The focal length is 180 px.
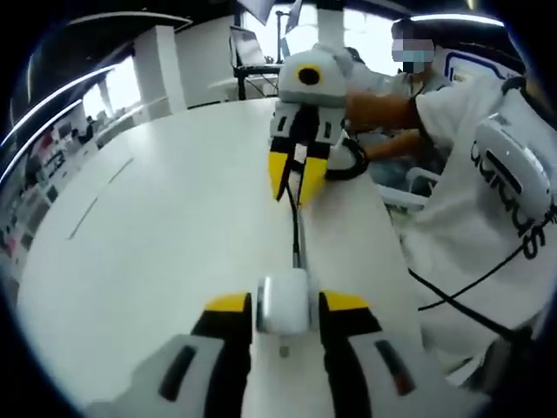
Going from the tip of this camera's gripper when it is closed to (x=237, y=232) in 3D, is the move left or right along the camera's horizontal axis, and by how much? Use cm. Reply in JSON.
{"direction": "left", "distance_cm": 4.6}

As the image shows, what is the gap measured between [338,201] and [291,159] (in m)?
0.079

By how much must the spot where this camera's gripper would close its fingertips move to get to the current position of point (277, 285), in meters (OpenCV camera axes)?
(0.000, -0.004, -0.020)

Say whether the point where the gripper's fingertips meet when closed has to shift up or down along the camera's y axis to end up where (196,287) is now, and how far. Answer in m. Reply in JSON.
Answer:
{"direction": "down", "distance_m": 0.025}

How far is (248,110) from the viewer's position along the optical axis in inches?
21.52

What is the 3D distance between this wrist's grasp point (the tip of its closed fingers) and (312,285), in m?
0.041

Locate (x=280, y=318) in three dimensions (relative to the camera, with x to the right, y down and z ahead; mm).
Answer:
(-1, 61, 90)

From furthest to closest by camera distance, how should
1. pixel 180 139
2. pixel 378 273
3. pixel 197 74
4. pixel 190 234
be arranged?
pixel 197 74 → pixel 180 139 → pixel 190 234 → pixel 378 273

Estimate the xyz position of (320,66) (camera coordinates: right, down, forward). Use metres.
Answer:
(0.040, -0.146, 0.145)

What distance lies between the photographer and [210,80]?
3.701 metres

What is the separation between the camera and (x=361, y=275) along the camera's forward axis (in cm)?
15.0

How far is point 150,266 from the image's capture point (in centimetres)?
16.2

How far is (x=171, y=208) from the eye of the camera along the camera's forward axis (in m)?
0.227

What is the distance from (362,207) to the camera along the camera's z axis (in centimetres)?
21.1

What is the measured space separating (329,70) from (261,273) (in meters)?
0.213

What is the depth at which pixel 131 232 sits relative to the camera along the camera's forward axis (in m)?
0.198

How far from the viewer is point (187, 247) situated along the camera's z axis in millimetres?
181

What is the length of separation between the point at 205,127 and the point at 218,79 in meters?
4.754

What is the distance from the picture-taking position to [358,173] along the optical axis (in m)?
0.256

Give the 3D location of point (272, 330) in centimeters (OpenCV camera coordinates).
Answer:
(-0.5, 6.8, 8.6)

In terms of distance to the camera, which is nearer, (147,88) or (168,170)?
(168,170)

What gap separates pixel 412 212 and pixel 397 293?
1.583ft

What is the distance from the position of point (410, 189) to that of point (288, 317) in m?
0.696

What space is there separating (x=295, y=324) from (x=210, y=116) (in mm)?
649

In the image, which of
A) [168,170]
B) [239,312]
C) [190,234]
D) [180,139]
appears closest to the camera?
[239,312]

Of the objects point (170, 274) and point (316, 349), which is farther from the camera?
point (170, 274)
